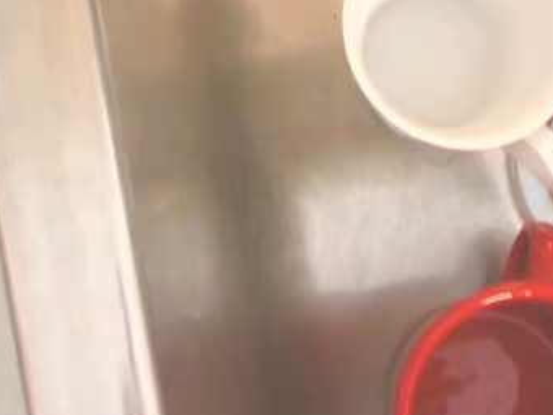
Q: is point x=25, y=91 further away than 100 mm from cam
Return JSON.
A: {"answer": true}
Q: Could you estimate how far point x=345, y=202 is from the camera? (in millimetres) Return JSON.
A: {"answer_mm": 407}
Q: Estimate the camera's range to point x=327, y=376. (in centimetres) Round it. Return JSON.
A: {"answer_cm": 41}
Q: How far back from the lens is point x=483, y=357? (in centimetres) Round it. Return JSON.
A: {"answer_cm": 40}
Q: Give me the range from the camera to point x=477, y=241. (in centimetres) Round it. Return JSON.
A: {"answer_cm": 41}
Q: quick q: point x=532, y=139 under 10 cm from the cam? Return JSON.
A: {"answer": false}
